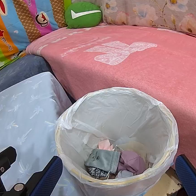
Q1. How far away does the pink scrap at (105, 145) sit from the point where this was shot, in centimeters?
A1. Roughly 44.2 cm.

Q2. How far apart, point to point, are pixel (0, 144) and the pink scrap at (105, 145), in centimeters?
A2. Around 33.4 cm.

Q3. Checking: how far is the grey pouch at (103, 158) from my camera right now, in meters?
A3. Roughly 0.387 m from the viewpoint.

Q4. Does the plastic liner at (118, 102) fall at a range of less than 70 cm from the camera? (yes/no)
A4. Yes

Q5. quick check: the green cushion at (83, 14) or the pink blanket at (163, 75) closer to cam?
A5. Looks like the pink blanket.

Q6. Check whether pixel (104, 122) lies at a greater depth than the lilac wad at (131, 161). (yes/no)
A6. Yes

